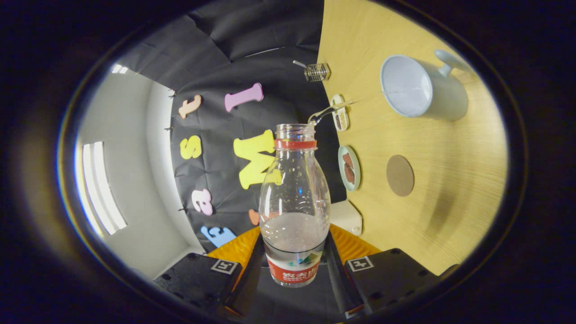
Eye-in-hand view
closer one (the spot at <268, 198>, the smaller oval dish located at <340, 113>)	The spot at <268, 198>
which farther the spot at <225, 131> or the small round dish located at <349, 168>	The spot at <225, 131>
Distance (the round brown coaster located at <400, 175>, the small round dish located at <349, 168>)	30.3 centimeters
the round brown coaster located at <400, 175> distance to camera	26.1 centimeters
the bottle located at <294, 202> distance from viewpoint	9.2 centimeters
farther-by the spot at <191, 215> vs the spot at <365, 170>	66.5 centimeters
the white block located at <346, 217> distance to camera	51.7 centimeters
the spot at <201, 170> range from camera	101.5 centimeters
